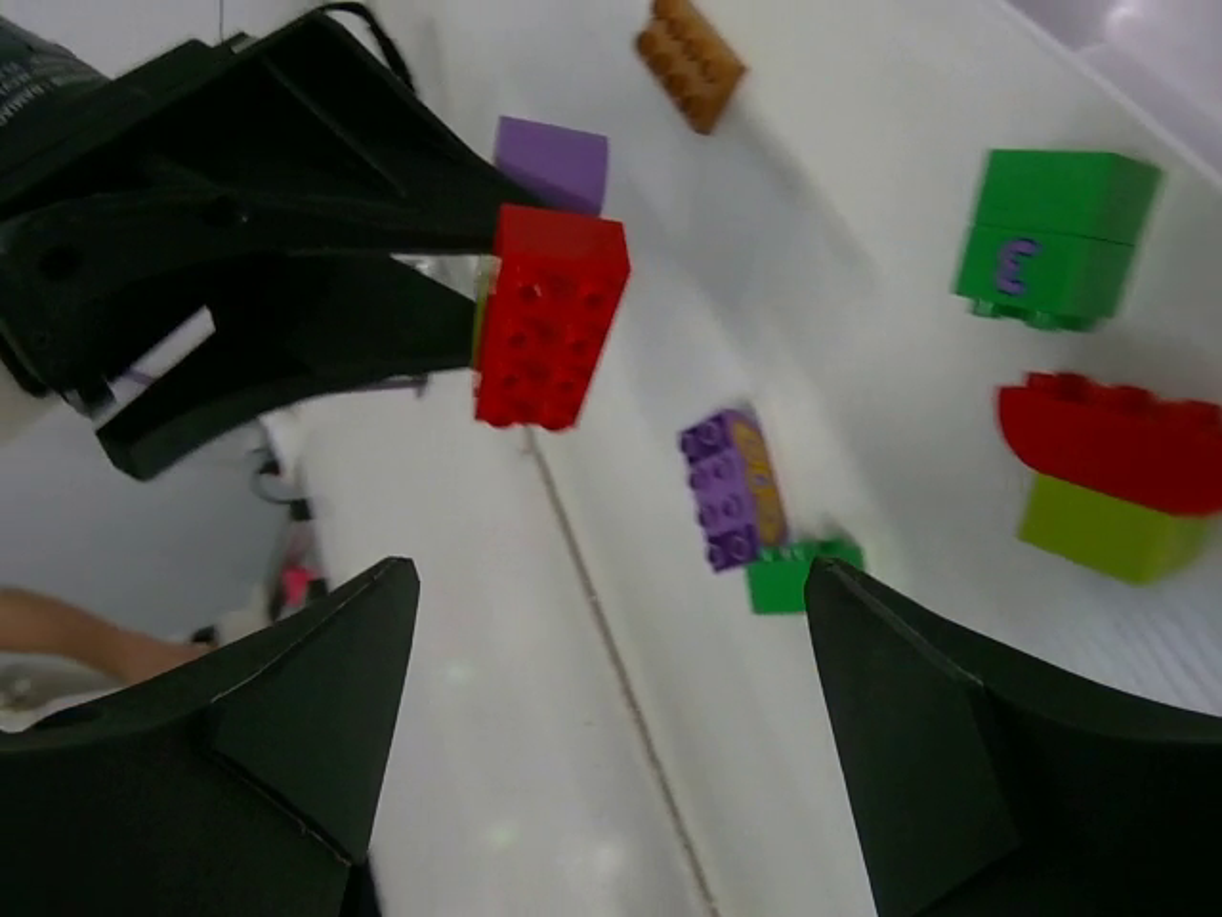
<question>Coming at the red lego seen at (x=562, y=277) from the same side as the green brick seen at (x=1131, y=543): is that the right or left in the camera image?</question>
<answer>right</answer>
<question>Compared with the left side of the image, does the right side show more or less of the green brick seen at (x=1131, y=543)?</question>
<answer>more</answer>
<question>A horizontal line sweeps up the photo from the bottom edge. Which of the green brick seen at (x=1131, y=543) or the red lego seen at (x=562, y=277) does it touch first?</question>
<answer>the green brick</answer>
